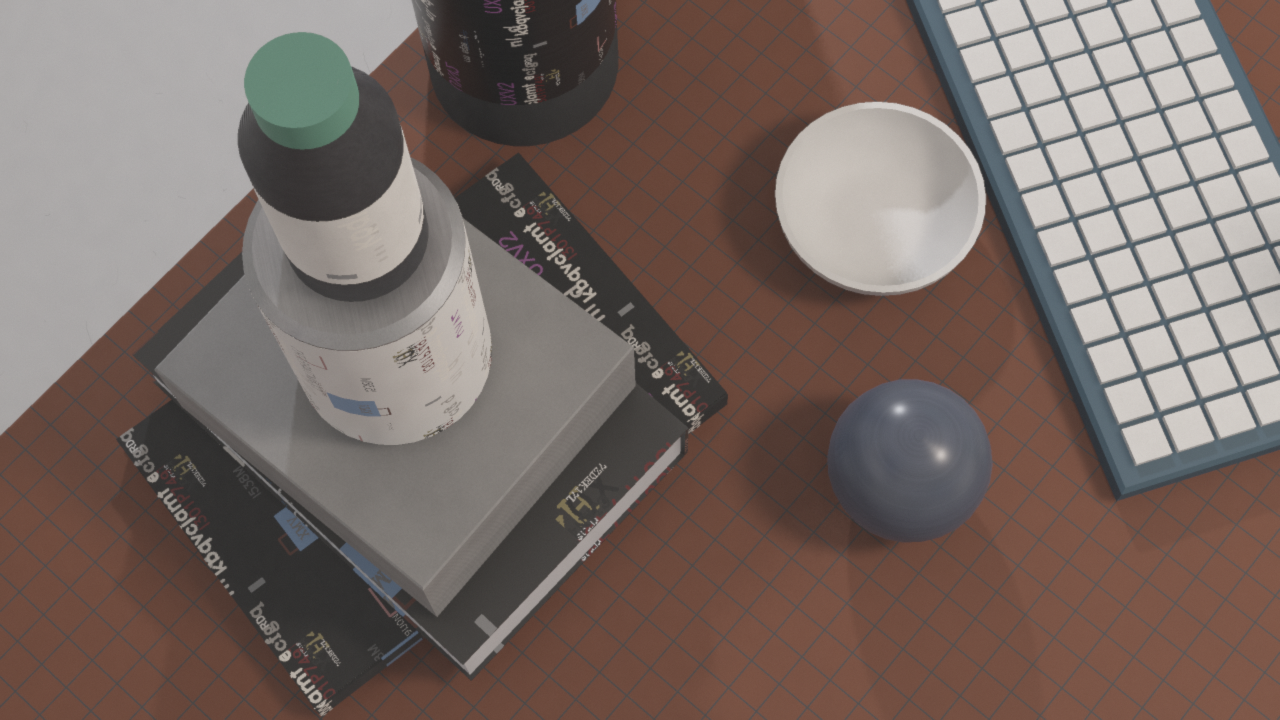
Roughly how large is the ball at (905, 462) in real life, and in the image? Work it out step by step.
True size ≈ 6.5 cm
Edges: (837, 497), (982, 424)
Apparent size = sqrt((982 - 837)^2 + (497 - 424)^2) = 162 px
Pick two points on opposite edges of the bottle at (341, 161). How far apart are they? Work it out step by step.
True size ≈ 4.5 cm
Edges: (257, 195), (403, 137)
Apparent size = sqrt((403 - 257)^2 + (195 - 137)^2) = 157 px
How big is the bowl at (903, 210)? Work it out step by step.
True size ≈ 9.0 cm
Edges: (786, 152), (972, 245)
Apparent size = sqrt((972 - 786)^2 + (245 - 152)^2) = 208 px
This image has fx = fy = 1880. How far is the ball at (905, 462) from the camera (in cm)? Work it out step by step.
Depth = focal length * true size / apparent size = 1880 * 6.5 / 162 = 75.4 cm
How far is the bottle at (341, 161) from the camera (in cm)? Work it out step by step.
Depth = focal length * true size / apparent size = 1880 * 4.5 / 157 = 53.9 cm
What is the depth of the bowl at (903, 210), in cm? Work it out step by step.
Depth = focal length * true size / apparent size = 1880 * 9.0 / 208 = 81.3 cm
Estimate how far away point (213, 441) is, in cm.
79.4
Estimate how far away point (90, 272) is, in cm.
149.3
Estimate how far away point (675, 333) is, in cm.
80.9
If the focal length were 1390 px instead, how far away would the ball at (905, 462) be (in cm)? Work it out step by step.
Depth = focal length * true size / apparent size = 1390 * 6.5 / 162 = 55.8 cm
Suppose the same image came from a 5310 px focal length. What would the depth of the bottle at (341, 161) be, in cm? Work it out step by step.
Depth = focal length * true size / apparent size = 5310 * 4.5 / 157 = 152.2 cm
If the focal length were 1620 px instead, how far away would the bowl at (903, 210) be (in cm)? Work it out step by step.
Depth = focal length * true size / apparent size = 1620 * 9.0 / 208 = 70.1 cm
